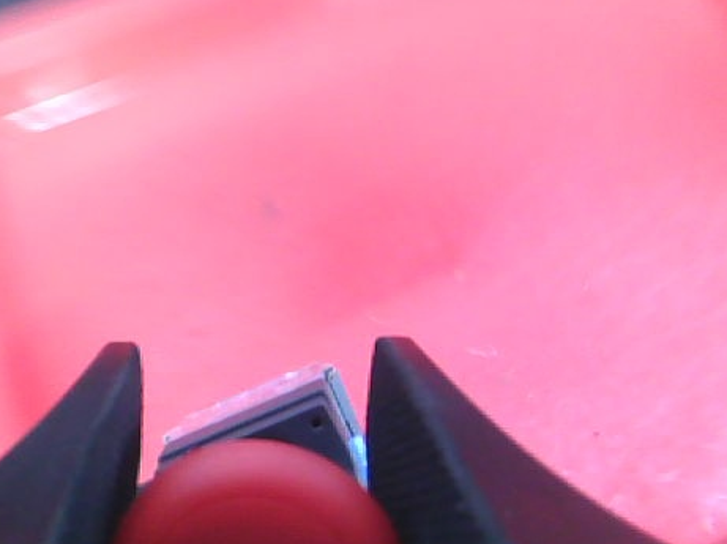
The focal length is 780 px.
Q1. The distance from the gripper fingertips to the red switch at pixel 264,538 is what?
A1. About 39 mm

